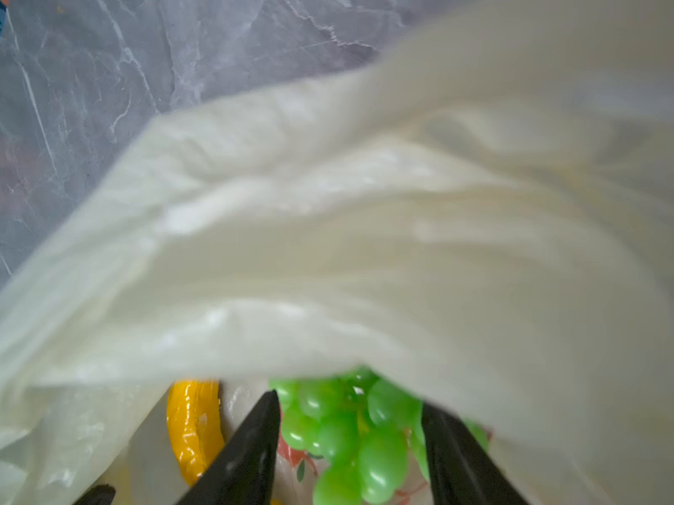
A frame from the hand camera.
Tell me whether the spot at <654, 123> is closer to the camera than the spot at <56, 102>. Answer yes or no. Yes
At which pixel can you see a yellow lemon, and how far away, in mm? I can't find the yellow lemon in this picture.
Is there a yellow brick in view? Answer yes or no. No
